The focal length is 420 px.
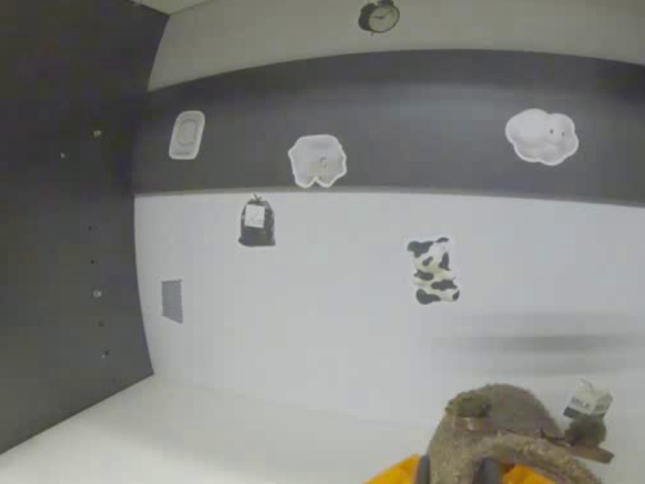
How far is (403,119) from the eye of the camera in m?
0.280

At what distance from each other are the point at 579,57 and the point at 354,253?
0.233 m

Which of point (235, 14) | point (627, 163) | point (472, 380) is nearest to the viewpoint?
point (627, 163)

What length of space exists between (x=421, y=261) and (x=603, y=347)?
0.153 metres

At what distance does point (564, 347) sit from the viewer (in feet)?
0.807

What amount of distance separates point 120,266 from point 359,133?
27.0 cm

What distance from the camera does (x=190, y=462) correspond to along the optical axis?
262 mm

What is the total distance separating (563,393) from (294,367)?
8.65 inches

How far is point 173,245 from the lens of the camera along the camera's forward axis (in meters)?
0.378

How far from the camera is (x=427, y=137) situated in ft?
0.899

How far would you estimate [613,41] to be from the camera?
0.693ft

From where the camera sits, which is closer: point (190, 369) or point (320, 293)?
point (320, 293)

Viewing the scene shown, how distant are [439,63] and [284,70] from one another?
12.6 cm

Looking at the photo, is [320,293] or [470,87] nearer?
[470,87]

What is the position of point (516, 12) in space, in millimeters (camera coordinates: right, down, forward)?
(124, -201, 239)

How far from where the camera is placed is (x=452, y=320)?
0.278 m

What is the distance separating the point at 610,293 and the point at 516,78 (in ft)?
0.613

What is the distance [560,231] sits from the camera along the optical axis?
24.2 cm

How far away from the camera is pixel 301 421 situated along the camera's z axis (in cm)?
32.6

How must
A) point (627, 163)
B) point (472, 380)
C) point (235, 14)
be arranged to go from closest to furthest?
point (627, 163) < point (472, 380) < point (235, 14)

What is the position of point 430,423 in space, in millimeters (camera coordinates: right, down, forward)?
(79, 164, 291)

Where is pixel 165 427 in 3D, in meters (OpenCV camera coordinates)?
(-0.151, 0.172, 0.313)

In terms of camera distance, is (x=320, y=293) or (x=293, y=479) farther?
(x=320, y=293)
